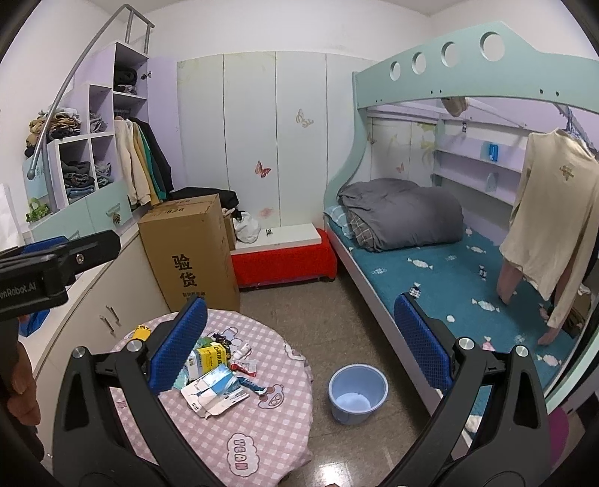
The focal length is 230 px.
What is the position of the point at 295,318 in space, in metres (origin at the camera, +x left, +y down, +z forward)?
(0.039, 0.606, 1.518)

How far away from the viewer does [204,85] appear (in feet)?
4.610

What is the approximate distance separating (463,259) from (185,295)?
1814 millimetres

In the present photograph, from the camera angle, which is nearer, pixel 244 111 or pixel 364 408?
pixel 364 408

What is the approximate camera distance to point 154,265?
115.0 centimetres

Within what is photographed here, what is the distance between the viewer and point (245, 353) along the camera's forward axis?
0.485 metres

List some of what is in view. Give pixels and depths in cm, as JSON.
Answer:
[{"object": "round light-blue plastic bin", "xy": [358, 393], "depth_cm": 92.6}]

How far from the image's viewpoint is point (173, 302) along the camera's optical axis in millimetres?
1274

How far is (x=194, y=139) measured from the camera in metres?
1.561

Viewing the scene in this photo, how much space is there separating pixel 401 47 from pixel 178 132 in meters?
2.103

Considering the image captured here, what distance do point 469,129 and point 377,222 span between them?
4.237ft

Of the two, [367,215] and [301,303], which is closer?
[367,215]

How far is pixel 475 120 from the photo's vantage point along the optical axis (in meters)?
1.345

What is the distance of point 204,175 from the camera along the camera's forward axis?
5.540 feet

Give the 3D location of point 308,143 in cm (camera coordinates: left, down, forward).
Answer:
(-5.9, -69.0, 174.2)

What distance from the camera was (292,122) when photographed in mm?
1653

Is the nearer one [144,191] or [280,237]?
[144,191]

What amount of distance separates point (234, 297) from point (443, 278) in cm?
130.7
